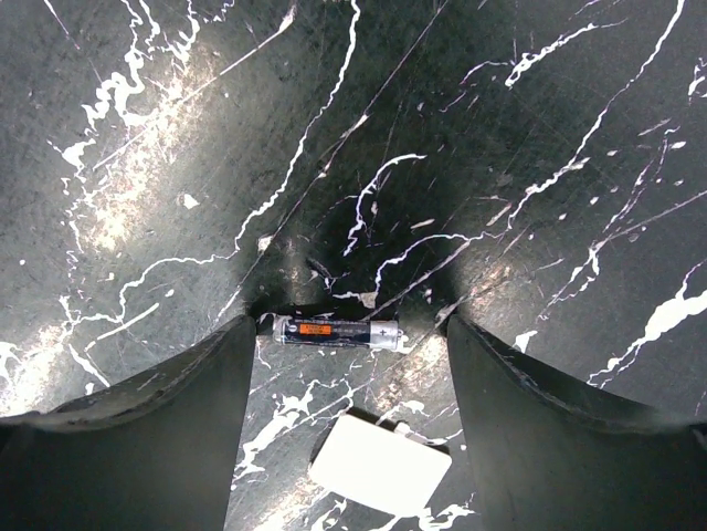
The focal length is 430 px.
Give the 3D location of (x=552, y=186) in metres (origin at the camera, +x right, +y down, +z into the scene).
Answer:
(0.061, -0.026, 0.135)

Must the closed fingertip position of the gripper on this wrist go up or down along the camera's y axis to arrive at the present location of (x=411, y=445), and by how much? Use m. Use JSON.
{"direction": "down", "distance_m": 0.049}

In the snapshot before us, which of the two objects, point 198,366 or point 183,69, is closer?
point 198,366

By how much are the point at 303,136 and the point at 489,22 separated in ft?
0.201

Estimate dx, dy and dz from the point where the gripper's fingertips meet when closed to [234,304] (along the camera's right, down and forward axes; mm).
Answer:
(-41, -7, 1)

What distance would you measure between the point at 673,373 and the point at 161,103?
0.650 feet

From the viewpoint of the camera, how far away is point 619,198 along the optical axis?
0.136 meters

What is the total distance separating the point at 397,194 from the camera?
136 millimetres

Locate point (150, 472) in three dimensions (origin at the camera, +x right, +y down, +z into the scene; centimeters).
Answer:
(-3.5, 3.4, 7.1)

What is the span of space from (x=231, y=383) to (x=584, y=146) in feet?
0.408

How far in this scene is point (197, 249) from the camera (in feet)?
0.470

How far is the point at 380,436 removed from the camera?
0.166 metres

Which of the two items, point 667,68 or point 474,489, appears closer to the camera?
point 667,68

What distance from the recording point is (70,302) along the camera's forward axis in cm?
15.1

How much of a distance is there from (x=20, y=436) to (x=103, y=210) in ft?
0.368

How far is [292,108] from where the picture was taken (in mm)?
128

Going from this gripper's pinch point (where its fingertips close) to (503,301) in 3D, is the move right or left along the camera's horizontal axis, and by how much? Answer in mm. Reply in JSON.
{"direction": "right", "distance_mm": 52}

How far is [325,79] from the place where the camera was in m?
0.125

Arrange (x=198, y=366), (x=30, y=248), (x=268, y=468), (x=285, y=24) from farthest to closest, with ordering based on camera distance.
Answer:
(x=268, y=468) > (x=30, y=248) > (x=285, y=24) > (x=198, y=366)

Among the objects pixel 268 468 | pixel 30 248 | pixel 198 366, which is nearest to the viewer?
pixel 198 366

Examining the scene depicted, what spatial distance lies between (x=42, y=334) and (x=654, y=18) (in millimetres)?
220

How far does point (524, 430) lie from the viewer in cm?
8.1

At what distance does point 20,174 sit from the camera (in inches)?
5.31

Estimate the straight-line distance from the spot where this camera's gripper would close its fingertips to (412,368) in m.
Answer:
0.029

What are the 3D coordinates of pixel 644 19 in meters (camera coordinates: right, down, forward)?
(0.079, -0.069, 0.118)

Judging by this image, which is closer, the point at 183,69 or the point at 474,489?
the point at 183,69

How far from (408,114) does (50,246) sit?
12.5 cm
